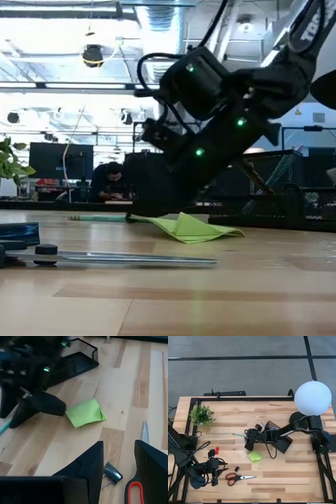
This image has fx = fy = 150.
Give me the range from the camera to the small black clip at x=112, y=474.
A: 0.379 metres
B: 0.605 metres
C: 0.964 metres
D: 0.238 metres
D: 0.238 metres
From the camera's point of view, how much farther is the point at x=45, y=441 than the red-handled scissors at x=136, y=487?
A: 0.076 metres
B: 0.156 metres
A: 0.076 metres
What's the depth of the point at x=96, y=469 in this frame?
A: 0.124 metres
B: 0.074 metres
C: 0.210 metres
B: 0.074 metres
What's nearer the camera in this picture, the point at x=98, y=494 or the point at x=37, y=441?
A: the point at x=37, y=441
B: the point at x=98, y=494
B: the point at x=98, y=494
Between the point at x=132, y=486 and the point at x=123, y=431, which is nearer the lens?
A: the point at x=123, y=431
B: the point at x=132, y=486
B: the point at x=132, y=486
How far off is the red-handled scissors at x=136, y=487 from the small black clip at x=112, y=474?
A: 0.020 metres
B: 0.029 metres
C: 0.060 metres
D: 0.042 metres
D: 0.042 metres
